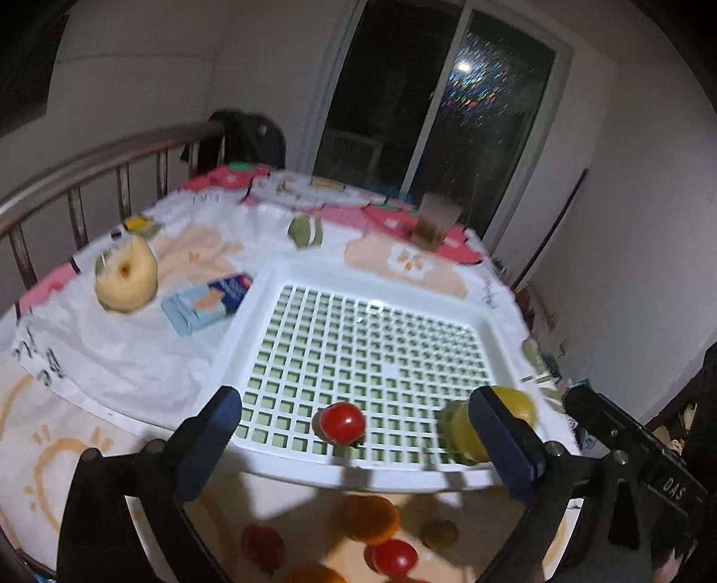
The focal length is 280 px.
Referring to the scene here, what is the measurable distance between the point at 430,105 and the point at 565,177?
1115 mm

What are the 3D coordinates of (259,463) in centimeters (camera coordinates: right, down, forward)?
(-6.0, 9.9, 15.0)

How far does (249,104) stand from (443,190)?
1.62 meters

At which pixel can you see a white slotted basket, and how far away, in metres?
(269, 287), 0.303 metres

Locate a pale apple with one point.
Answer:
(127,279)

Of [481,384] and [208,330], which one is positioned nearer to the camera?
[208,330]

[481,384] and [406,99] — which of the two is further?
[406,99]

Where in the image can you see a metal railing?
(78, 217)

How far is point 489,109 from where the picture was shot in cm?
138.8

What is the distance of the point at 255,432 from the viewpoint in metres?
0.19

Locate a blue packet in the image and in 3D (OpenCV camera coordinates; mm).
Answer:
(207,303), at (-154, -6, 263)

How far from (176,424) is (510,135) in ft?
7.40

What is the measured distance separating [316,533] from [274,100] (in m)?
2.22

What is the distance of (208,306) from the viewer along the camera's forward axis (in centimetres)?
26.0

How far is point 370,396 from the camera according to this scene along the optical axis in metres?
0.24

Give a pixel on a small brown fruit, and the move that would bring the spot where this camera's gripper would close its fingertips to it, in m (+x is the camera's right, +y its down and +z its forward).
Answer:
[439,532], offset (0.066, 0.136, 0.021)

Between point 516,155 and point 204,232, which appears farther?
point 516,155

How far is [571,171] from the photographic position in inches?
53.49

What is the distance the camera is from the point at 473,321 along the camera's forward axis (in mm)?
373

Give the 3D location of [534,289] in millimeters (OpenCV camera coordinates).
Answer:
(1448, -157, 1865)

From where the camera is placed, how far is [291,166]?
1.82 meters

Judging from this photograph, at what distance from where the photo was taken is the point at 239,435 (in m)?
0.18

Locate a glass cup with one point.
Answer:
[436, 227]
